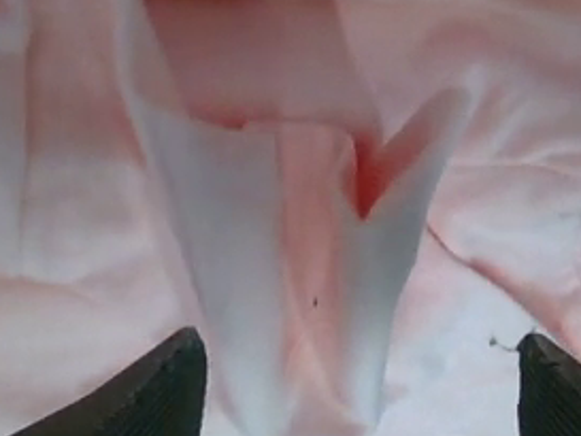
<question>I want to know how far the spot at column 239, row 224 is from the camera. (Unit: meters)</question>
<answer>The spot at column 239, row 224 sits about 0.161 meters away.</answer>
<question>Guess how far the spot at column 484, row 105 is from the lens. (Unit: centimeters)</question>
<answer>The camera is 17.1 centimeters from the spot at column 484, row 105.</answer>
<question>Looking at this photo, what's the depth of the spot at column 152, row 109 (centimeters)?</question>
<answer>14.9 centimeters from the camera.</answer>
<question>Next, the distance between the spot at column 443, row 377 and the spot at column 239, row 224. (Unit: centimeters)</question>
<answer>They're about 10.8 centimeters apart.</answer>
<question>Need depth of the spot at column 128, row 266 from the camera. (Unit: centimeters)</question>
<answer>The depth is 19.2 centimeters.</answer>
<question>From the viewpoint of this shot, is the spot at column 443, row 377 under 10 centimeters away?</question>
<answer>No.</answer>
